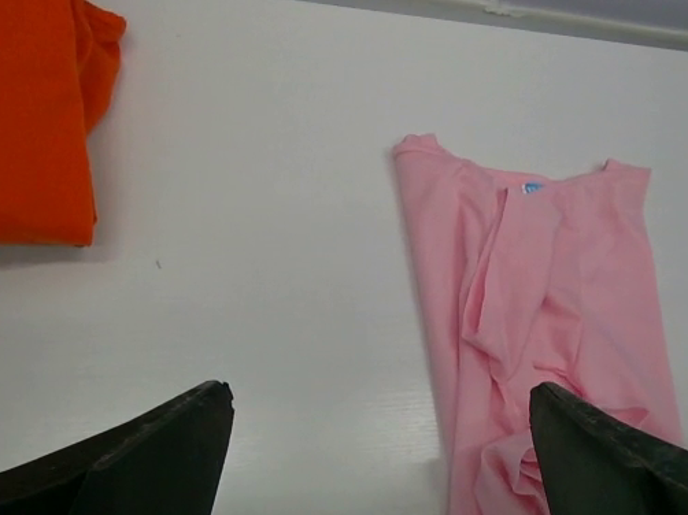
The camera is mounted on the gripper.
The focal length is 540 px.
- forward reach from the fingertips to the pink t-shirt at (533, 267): 23 centimetres
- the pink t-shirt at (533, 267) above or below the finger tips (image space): Above
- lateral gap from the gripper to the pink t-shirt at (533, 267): Right 11 centimetres
